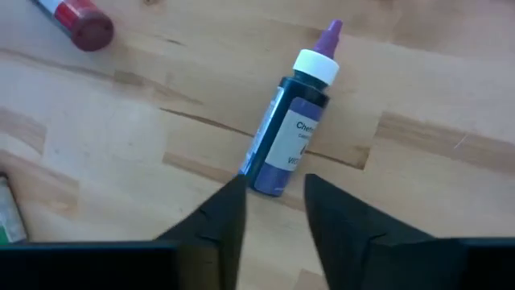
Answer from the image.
[request] Which side of the red-capped bottle @ x=76, y=16, left or right in the camera view, faces away from the dark blue bottle @ x=287, y=144?
[reply] left
[request] So that the arms' paths don't cross, which object should the left-hand arm in the image handle, the dark blue bottle @ x=287, y=144 or the red-capped bottle @ x=76, y=16?
[reply] the red-capped bottle
